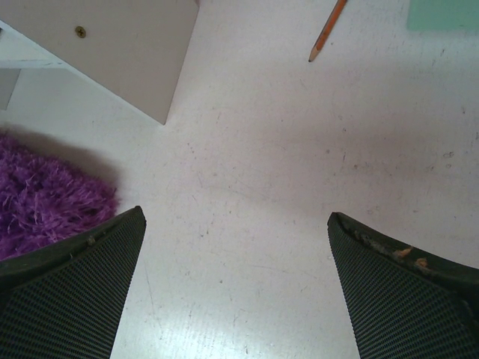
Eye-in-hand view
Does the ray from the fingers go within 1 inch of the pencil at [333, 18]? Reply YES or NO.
NO.
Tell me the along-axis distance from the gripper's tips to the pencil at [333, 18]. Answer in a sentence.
Along the gripper's pointing direction, the pencil at [333, 18] lies ahead of the fingertips by 8.0 inches.
